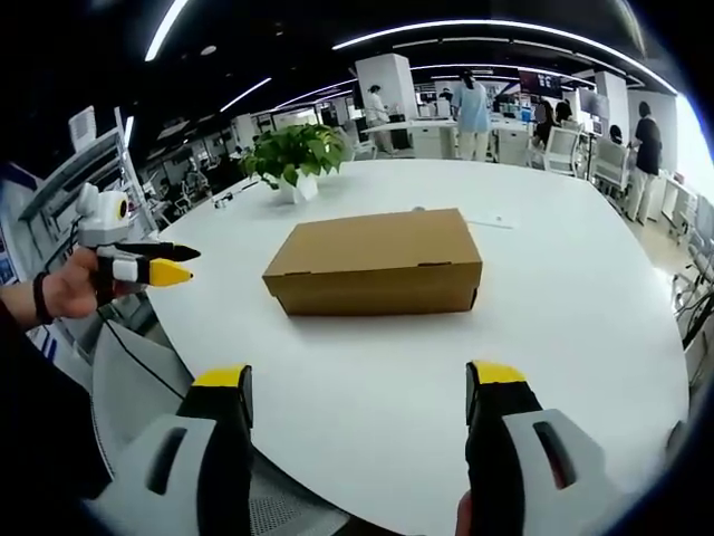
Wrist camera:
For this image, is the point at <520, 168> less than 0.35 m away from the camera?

Nope.

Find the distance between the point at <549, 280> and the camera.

0.305 m.

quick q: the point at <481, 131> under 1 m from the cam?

Nope.

